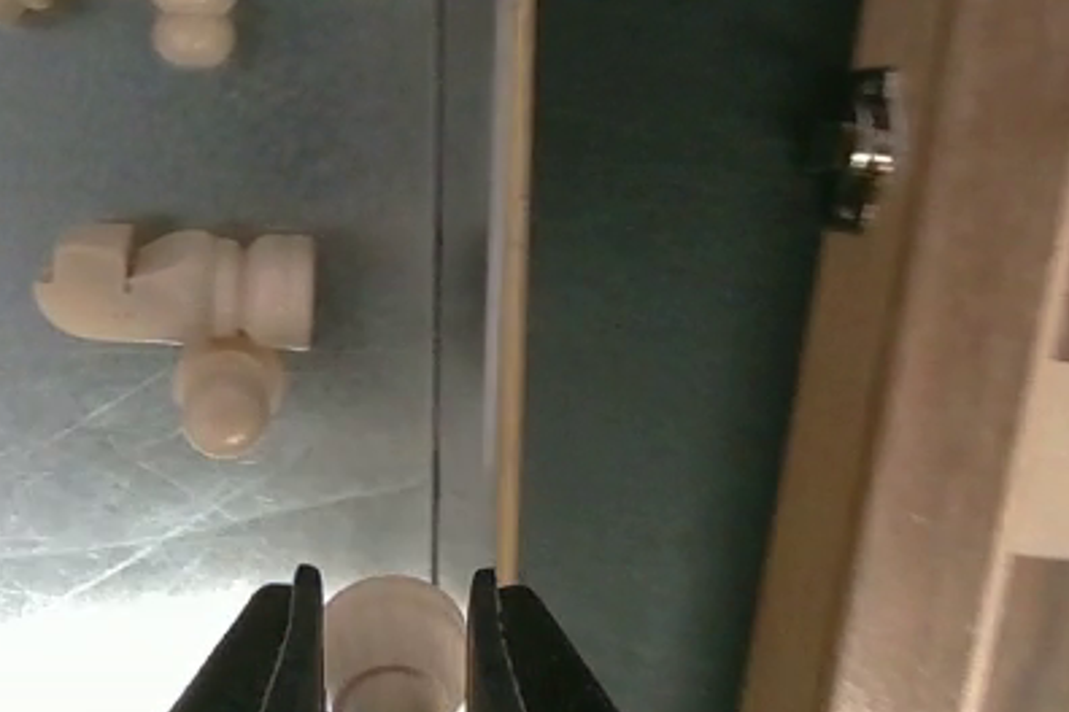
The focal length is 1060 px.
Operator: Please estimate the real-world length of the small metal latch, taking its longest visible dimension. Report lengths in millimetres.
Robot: 26 mm.
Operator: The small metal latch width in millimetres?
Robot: 13 mm.
